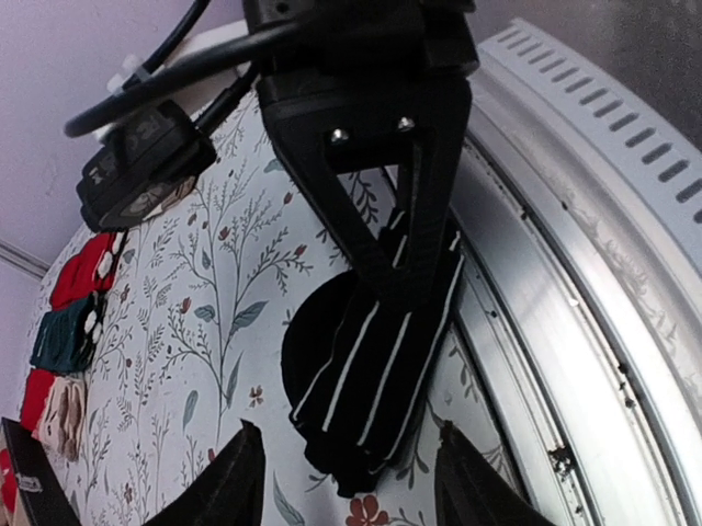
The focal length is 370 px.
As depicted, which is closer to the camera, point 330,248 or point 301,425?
point 301,425

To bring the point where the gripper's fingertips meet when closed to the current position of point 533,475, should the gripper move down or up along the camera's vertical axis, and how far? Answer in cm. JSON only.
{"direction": "down", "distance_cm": 1.9}

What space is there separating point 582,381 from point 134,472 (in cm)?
26.3

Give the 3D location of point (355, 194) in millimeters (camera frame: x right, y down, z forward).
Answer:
(4, -34, 197)

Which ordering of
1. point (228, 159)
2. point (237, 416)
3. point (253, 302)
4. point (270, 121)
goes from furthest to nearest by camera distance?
point (228, 159) > point (253, 302) > point (237, 416) > point (270, 121)

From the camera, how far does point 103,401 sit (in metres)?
0.254

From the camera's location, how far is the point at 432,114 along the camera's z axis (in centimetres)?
10.8

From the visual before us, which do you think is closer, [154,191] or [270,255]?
[154,191]

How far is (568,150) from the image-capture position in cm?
13.8

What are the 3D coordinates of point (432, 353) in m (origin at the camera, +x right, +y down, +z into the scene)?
(0.031, 0.035, 0.130)

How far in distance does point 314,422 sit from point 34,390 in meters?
0.449

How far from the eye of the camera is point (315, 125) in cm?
10.4

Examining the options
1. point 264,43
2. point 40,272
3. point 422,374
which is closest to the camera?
point 264,43

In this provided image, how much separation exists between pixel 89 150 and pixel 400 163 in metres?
0.560

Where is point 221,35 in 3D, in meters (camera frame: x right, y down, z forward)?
(-0.040, -0.071, 0.100)

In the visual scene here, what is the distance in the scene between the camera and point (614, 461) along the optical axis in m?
0.085

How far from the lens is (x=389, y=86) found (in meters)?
0.103

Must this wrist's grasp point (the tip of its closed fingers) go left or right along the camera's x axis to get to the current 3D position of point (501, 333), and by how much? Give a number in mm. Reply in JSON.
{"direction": "right", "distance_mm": 56}

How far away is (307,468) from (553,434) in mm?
99

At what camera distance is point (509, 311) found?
128mm

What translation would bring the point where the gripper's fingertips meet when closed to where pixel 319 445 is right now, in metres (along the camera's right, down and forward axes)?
(-0.010, 0.010, 0.019)

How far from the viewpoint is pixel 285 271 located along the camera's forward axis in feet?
0.655

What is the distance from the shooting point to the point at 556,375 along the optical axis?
4.28 inches

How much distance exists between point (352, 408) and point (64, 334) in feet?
1.300

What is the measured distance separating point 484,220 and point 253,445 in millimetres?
121

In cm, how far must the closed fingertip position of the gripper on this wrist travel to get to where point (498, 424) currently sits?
5.5

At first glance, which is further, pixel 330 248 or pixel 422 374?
pixel 330 248
